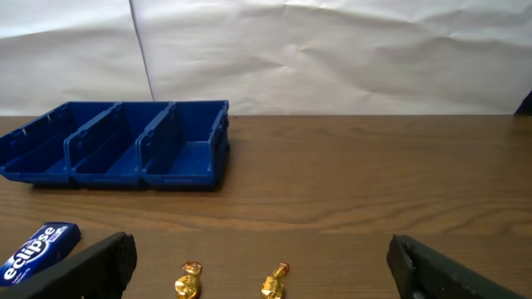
Prompt: Which way, and how far, should the hand shift sideways to be centered on the blue tray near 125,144? Roughly is fine.
Response: Left: 247 millimetres

Prompt: Move the jaws to point at the gold-wrapped candy near 187,283: how far each way? Roughly is fine.
Response: Left: 76 millimetres, down: 161 millimetres

Prompt: To aim straight at the blue pack near 45,249, how far up or down in the gripper's frame should the gripper travel? Roughly is fine.
Response: Down: 138 millimetres

